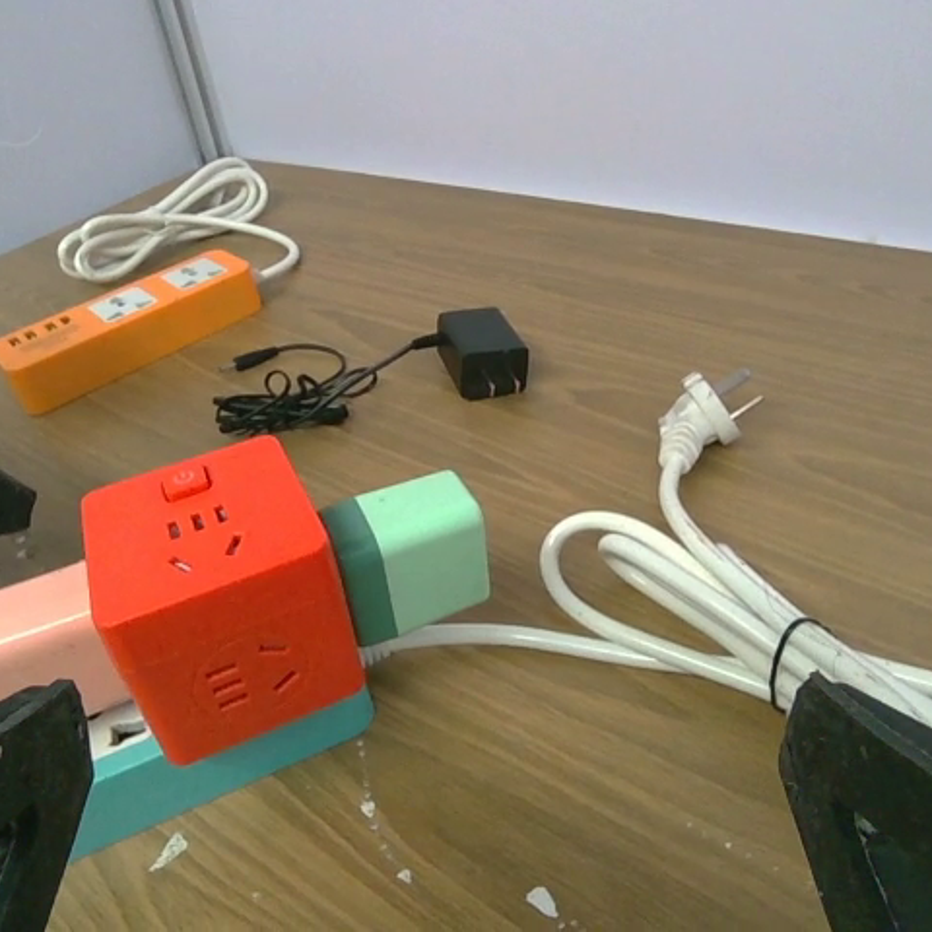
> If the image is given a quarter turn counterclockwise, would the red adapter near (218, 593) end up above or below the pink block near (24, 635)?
above
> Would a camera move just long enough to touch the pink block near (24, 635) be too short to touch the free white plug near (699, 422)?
yes
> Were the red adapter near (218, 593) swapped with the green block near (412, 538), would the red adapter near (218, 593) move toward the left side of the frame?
no
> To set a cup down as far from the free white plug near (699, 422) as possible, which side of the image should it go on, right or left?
left
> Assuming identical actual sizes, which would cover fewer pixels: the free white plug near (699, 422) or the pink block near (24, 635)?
the free white plug
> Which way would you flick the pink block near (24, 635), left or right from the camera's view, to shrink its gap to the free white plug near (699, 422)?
right
